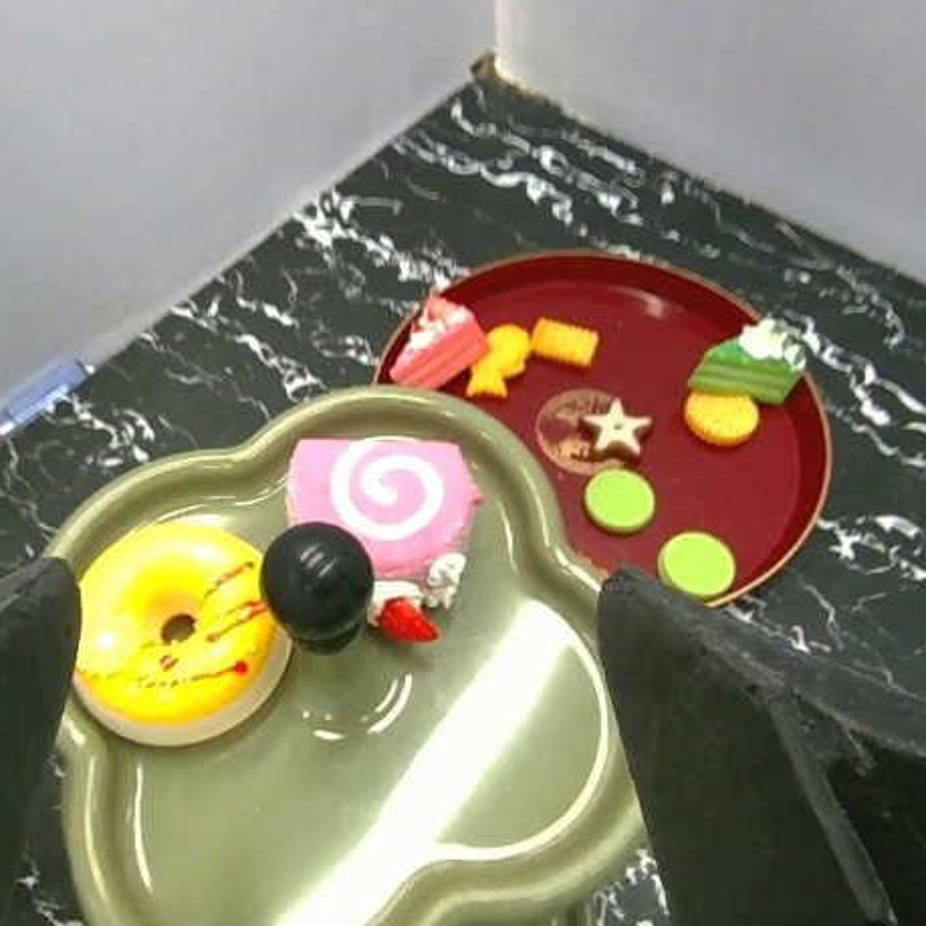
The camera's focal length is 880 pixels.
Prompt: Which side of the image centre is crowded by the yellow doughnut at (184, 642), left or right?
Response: left

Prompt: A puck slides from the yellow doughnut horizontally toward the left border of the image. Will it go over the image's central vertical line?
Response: no

